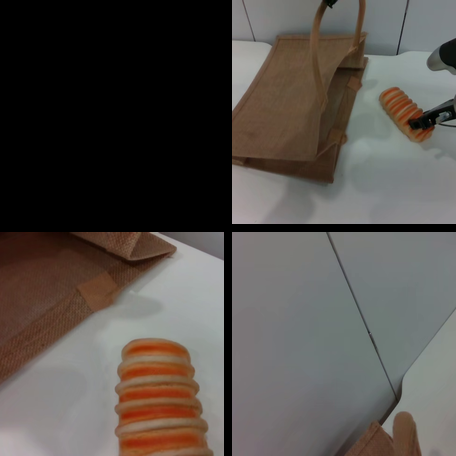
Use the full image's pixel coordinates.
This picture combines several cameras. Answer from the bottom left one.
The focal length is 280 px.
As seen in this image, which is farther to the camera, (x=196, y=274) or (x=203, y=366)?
(x=196, y=274)

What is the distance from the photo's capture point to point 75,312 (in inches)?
10.31

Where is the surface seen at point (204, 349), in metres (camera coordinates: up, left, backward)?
(-0.005, -0.080, -0.245)

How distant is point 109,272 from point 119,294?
27 mm

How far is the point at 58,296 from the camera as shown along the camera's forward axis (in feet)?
0.879

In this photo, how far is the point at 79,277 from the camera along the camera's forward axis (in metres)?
0.280

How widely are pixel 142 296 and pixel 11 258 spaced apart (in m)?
0.140

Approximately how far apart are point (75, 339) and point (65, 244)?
116 millimetres

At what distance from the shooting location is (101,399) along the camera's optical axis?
0.223m

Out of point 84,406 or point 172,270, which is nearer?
point 84,406

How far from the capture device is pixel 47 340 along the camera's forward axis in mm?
247

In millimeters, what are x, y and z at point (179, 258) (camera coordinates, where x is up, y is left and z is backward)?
(91, -72, -303)

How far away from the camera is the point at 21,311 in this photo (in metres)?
0.261

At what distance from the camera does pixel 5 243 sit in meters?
0.308

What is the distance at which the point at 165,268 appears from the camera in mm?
295

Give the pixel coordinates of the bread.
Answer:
[159, 400]

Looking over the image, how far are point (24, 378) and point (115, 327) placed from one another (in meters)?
0.090
